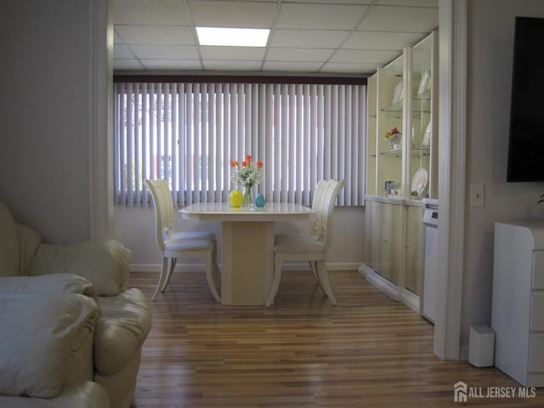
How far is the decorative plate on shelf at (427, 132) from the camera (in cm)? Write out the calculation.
Opposite edges: (430, 119), (424, 145)
Actual size ≈ 23.0 cm
Size in pixels = √((430 - 424)² + (145 - 119)²) = 27 px
Focal length ≈ 470 px
Depth = focal length · actual size / size in pixels = 470 · 23.0 / 27 = 400.4 cm
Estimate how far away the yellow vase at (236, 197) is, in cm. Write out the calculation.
Opposite edges: (236, 189), (236, 207)
Actual size ≈ 18.0 cm
Size in pixels = 207 - 189 = 18 px
Depth = focal length · actual size / size in pixels = 470 · 18.0 / 18 = 470.0 cm
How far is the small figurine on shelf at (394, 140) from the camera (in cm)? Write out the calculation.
Opposite edges: (394, 127), (394, 150)
Actual size ≈ 24.0 cm
Size in pixels = 150 - 127 = 23 px
Depth = focal length · actual size / size in pixels = 470 · 24.0 / 23 = 490.4 cm
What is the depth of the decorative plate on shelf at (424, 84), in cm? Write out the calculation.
Opposite edges: (428, 70), (422, 94)
Actual size ≈ 22.1 cm
Size in pixels = √((428 - 422)² + (94 - 70)²) = 25 px
Depth = focal length · actual size / size in pixels = 470 · 22.1 / 25 = 415.5 cm
